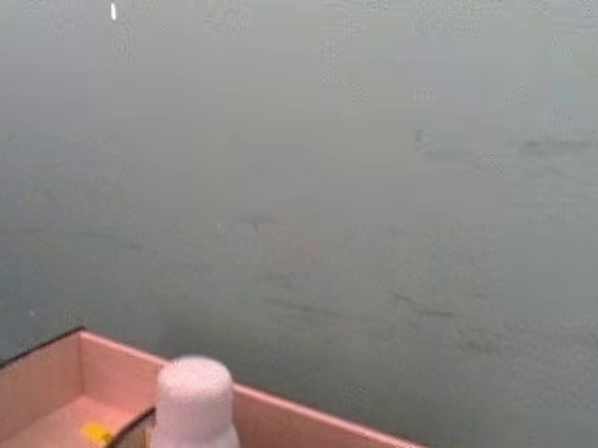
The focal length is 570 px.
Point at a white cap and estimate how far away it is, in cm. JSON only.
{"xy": [192, 385], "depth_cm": 25.2}
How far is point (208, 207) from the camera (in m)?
0.43
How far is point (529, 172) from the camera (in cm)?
30.3
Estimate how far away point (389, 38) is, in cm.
32.1
